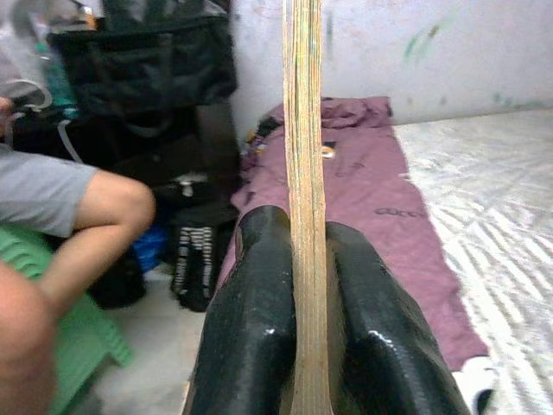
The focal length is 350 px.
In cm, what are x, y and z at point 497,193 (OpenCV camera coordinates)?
(51.8, -3.1, 82.2)

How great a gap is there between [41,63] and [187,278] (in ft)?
2.742

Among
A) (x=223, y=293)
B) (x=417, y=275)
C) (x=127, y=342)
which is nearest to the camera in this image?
(x=223, y=293)

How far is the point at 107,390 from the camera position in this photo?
0.959 m

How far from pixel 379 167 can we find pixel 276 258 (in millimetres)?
936

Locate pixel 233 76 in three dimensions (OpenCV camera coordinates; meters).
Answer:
(-0.128, -0.380, 1.023)

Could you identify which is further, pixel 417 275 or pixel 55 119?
pixel 55 119

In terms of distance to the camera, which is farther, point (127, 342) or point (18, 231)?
point (127, 342)

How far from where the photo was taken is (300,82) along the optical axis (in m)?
0.085

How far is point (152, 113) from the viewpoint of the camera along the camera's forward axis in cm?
96.4

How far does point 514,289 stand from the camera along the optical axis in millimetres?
568

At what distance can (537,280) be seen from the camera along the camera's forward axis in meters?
0.577

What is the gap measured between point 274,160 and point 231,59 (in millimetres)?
323

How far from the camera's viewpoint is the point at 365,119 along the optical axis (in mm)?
1236

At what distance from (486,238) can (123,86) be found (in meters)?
0.941

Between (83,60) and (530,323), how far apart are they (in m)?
1.121

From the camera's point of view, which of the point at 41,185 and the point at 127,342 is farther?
the point at 127,342

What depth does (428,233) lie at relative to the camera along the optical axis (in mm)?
702

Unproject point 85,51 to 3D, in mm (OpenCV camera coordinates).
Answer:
(-500, -405, 914)

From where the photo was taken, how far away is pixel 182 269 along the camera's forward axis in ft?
3.698

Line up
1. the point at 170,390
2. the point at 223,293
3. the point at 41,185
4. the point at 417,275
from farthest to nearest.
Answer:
the point at 170,390
the point at 41,185
the point at 417,275
the point at 223,293

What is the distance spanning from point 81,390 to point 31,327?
51.9cm

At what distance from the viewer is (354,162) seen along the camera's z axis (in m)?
1.009
